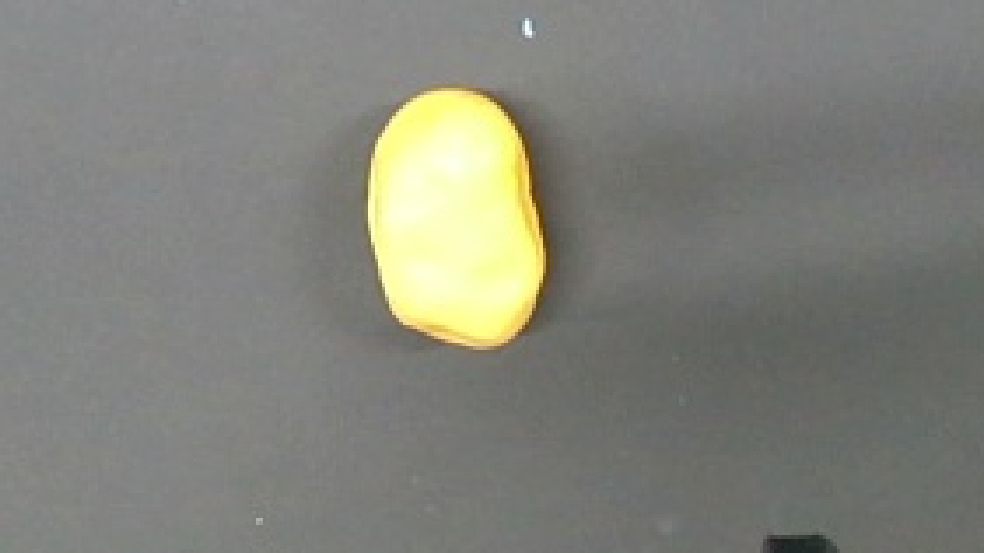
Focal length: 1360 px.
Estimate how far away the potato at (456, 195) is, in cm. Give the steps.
True span ~ 8.9 cm
Opposite edges: (456, 89), (456, 344)
Apparent span = 344 - 89 = 255 px
Depth = focal length * true span / apparent span = 1360 * 8.9 / 255 = 47.5 cm
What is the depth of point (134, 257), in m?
0.516
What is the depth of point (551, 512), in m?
0.533
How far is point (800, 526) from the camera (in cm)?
53.4
